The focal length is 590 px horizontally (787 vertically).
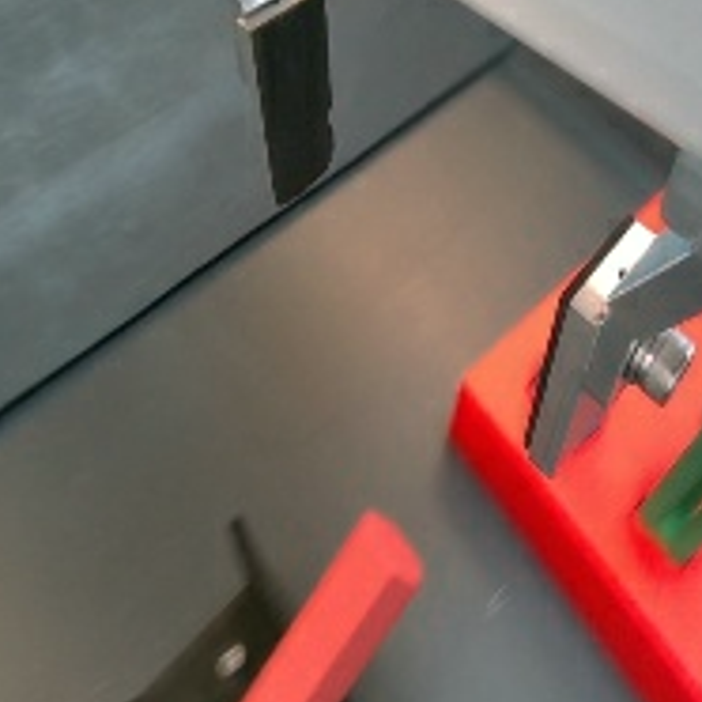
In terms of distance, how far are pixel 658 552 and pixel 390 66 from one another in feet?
1.154

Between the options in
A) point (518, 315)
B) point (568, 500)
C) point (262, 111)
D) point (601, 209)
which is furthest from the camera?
point (601, 209)

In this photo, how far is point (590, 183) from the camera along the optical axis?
0.491 meters

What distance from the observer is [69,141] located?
39.4cm

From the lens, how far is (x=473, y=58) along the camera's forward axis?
0.540 m

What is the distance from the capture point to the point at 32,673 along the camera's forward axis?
1.040ft

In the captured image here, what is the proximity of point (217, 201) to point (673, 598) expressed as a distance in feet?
1.145

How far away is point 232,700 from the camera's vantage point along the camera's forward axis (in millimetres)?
306

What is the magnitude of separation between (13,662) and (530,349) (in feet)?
1.053

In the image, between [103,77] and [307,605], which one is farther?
[103,77]

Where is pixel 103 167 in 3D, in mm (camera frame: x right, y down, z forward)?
(-162, -90, 403)

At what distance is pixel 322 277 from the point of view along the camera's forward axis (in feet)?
1.442

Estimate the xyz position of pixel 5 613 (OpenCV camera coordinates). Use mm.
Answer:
(-192, 110, 331)

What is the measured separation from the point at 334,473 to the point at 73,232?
0.206m

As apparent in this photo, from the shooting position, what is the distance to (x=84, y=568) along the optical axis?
1.126 ft

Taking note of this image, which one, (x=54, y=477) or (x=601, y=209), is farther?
(x=601, y=209)

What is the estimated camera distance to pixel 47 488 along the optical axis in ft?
1.195

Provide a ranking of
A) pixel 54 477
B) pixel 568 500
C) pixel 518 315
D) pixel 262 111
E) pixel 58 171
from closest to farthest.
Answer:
pixel 262 111 < pixel 568 500 < pixel 54 477 < pixel 58 171 < pixel 518 315

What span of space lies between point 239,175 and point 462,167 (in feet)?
0.598

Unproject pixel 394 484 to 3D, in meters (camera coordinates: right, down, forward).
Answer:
(0.028, 0.064, 0.369)

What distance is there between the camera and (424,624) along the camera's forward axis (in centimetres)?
33.1

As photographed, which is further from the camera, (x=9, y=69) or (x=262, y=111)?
(x=9, y=69)
